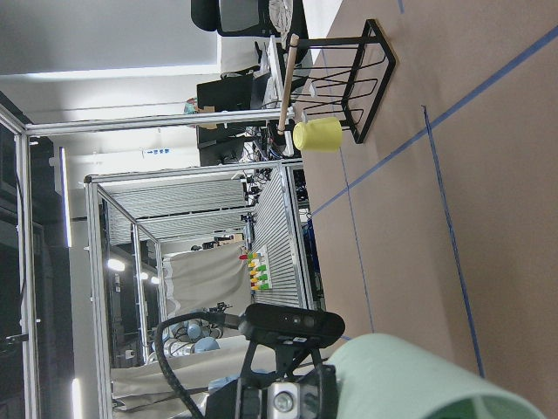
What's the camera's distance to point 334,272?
Approximately 124.0 centimeters
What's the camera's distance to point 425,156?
Approximately 66.2 centimeters
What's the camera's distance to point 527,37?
Approximately 43.6 centimeters
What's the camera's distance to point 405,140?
Approximately 72.0 centimeters
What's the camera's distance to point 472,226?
Approximately 56.9 centimeters
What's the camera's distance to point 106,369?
Approximately 176.7 centimeters
